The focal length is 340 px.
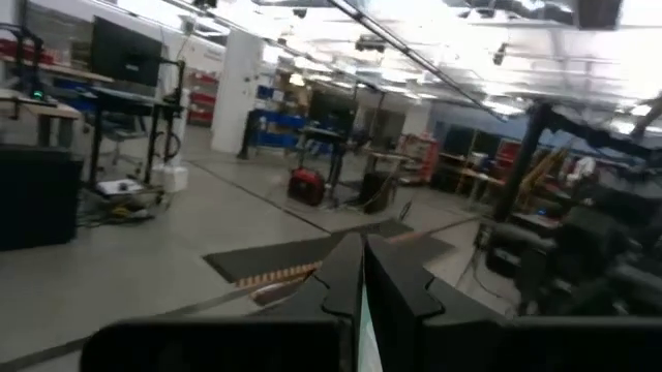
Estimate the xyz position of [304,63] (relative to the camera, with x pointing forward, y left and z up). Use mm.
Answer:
(5051, 444, 1900)

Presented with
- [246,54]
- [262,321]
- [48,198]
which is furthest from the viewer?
[246,54]

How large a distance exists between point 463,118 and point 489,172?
86.9cm

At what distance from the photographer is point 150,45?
102.62 inches

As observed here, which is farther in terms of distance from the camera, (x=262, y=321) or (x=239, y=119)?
(x=239, y=119)

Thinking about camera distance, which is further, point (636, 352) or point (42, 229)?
point (42, 229)

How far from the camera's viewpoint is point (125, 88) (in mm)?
2583

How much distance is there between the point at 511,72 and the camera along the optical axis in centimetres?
454.3

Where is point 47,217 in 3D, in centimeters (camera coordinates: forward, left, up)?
(191.2, 165.6, -16.3)

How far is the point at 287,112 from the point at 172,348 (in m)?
5.311

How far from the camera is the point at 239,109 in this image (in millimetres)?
4694

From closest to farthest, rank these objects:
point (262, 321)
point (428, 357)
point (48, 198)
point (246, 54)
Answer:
point (262, 321)
point (428, 357)
point (48, 198)
point (246, 54)

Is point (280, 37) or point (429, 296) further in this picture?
point (280, 37)

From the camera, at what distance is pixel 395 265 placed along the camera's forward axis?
81 mm

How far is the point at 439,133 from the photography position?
196.51 inches

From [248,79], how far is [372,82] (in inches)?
71.19

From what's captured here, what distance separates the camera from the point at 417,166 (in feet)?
16.576

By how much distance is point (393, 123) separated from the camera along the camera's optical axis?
15.350 ft

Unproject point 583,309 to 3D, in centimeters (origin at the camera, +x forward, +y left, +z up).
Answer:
(39.4, -29.7, -14.3)

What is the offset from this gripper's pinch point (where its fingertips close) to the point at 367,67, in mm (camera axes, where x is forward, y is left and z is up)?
(4847, -489, 1822)

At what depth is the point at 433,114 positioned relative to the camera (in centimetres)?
498.0

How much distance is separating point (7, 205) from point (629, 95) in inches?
232.68

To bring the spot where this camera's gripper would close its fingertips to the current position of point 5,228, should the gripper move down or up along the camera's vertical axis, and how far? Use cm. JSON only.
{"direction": "down", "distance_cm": 19.4}

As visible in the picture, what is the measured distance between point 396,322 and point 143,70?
3.098 m

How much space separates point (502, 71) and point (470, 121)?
2.522ft

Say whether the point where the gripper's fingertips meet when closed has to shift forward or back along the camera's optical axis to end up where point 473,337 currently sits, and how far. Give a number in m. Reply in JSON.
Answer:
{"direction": "back", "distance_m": 0.068}

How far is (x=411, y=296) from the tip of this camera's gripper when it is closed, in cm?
4.4
